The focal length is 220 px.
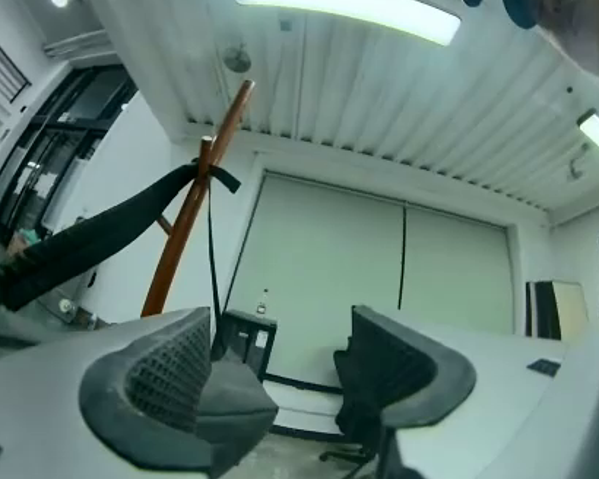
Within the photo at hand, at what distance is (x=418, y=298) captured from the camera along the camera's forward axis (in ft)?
7.658

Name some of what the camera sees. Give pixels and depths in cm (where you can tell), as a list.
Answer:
- strap (91, 234)
- rack pole (192, 211): 37.5 cm

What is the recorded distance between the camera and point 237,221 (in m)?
2.220

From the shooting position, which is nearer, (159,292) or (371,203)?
(159,292)

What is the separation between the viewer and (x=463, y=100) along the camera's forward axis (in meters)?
1.363

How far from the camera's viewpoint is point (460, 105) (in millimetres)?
1426

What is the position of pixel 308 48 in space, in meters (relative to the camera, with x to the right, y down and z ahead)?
(0.096, -1.394, 1.262)

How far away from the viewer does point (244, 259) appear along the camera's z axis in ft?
7.412

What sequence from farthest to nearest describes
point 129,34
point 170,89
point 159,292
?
point 170,89
point 129,34
point 159,292

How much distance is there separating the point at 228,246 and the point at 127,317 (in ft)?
4.218

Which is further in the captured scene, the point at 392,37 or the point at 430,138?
the point at 430,138

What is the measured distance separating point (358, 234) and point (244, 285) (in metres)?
1.337

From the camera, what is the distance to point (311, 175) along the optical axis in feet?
8.156

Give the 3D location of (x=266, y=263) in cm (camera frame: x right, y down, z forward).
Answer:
(-33.6, 25.3, 226.7)

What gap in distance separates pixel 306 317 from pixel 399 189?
5.765 feet

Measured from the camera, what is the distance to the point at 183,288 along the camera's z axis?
1985mm

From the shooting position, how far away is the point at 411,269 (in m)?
2.400

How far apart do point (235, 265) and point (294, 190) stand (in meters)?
1.060
